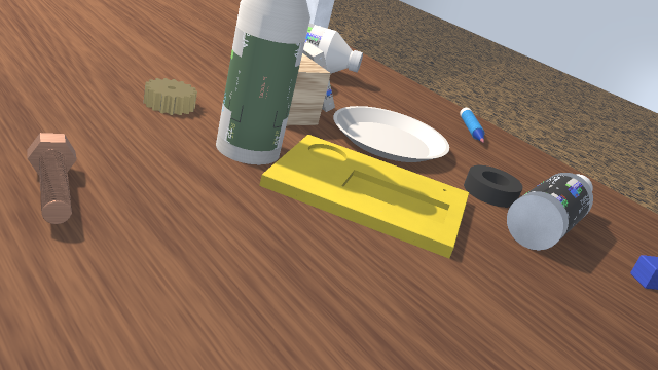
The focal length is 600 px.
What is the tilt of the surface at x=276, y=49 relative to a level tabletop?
About 90°.
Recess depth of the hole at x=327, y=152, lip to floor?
About 5 millimetres.
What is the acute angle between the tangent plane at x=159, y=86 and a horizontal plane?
About 1°.
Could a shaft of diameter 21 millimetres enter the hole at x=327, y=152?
Yes.
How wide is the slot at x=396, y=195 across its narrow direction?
About 45 millimetres.
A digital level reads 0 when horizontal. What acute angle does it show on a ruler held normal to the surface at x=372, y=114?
About 53°.
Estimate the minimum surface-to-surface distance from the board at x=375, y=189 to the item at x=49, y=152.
About 157 millimetres.
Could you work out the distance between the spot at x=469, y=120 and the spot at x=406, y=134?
About 125 millimetres.
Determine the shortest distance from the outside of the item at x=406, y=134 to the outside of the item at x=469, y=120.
About 69 millimetres.
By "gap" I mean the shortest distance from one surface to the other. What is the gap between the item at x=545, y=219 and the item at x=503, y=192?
About 15 millimetres.
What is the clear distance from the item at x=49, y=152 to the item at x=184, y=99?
About 156 millimetres.
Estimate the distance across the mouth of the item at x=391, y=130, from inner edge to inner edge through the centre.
About 136 millimetres.
